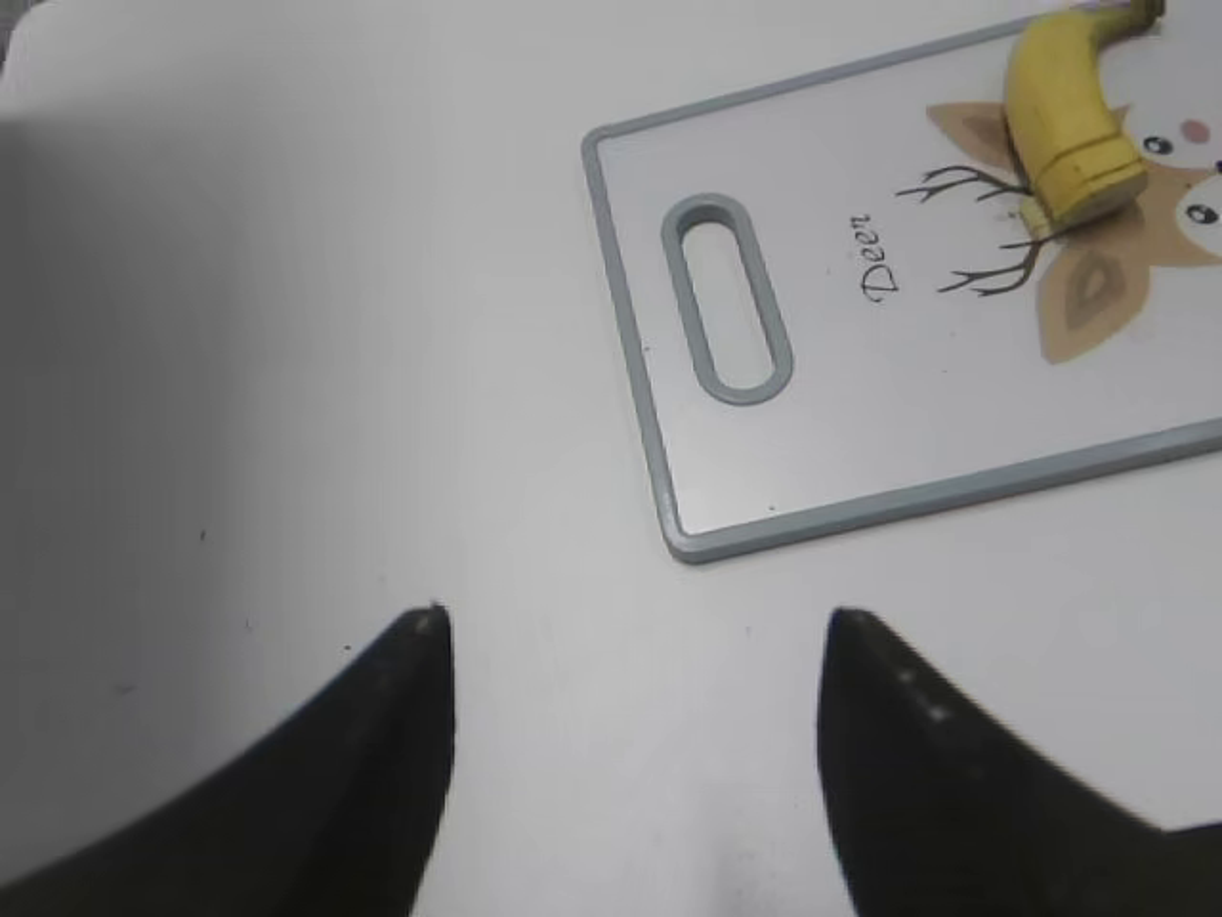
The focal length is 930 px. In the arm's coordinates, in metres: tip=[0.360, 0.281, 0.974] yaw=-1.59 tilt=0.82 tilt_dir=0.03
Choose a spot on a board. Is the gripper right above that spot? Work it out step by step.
Board: pixel (821, 440)
Where the gripper would land: (655, 814)
Error right in the image ≈ 0.064 m
Error up in the image ≈ 0.132 m
Image right, in the arm's axes = (cos(yaw), sin(yaw)) = (cos(-1.59), sin(-1.59)) = (-0.019, -1.000)
Image up, in the arm's axes = (-sin(yaw), cos(yaw)) = (1.000, -0.019)
Move = error right * image right + error up * image up = 0.064 * (-0.019, -1.000) + 0.132 * (1.000, -0.019) = (0.131, -0.067) m
New position = tip + move = (0.360, 0.281) + (0.131, -0.067) = (0.491, 0.214) m
Length of the move = sqrt(0.131^2 + (-0.067)^2) = 0.147 m
Lined up (within 0.02 m)? 0.147 >= 0.02, so no
